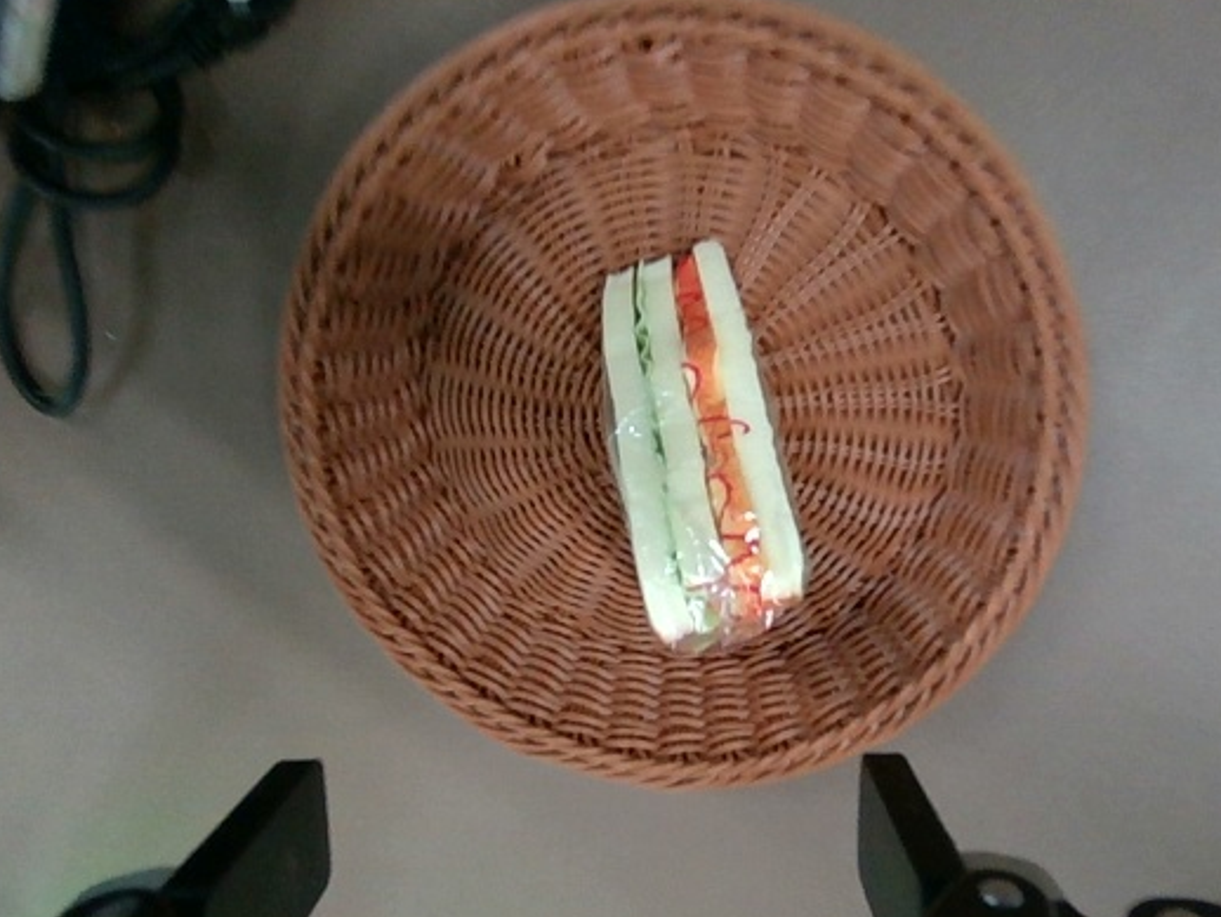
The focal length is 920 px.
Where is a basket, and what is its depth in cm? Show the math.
Position in the image: (420, 246)
Edge pixels: (281, 388), (1085, 388)
Size in the image = 1085 - 281 = 804 px
Physical size ≈ 28.9 cm
Distance = focal length · physical size / size in the image = 920 · 28.9 / 804 = 33.1 cm
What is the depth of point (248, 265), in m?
0.392
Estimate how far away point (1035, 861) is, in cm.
41.9
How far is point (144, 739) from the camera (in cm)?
46.1
